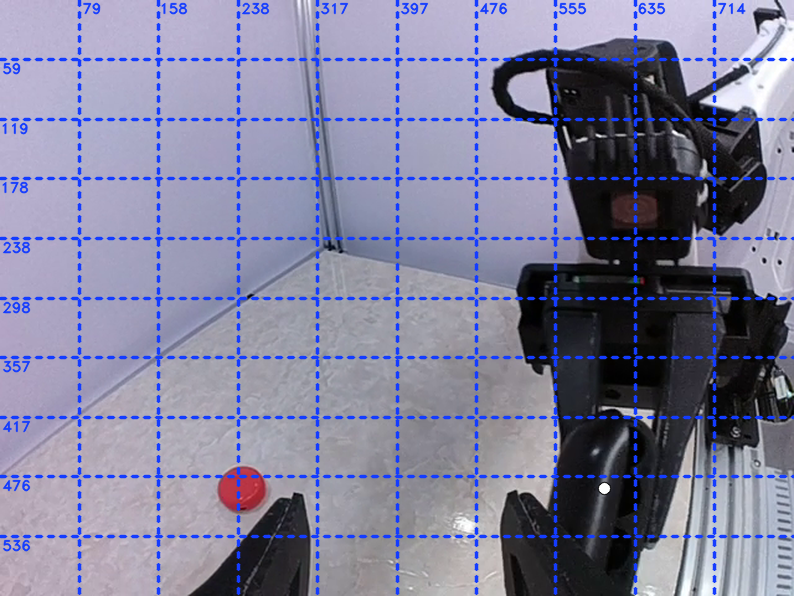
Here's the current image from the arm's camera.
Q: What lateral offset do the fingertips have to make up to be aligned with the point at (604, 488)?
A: right: 0.052 metres
